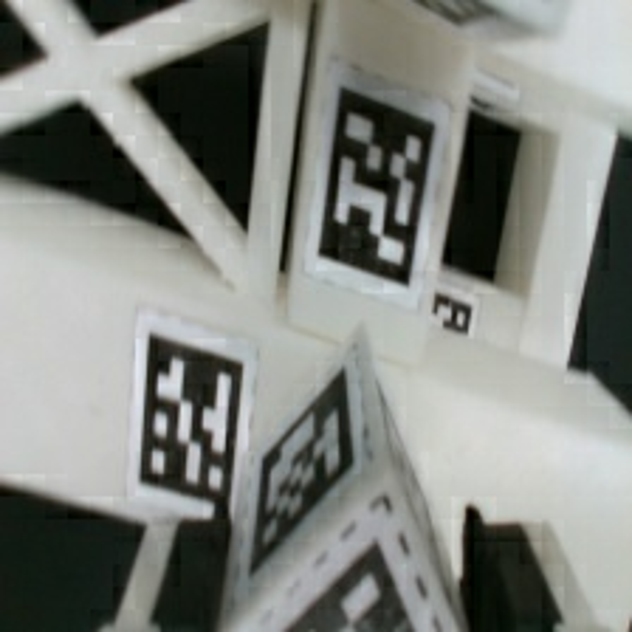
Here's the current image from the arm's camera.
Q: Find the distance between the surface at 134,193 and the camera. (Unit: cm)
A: 18.7 centimetres
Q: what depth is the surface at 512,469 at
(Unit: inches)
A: 4.0 inches
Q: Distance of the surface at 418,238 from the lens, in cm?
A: 9.3 centimetres
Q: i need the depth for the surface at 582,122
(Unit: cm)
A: 16.1 centimetres
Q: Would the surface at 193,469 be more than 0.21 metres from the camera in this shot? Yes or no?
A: no
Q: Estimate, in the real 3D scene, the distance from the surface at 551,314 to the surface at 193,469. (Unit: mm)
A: 139 millimetres
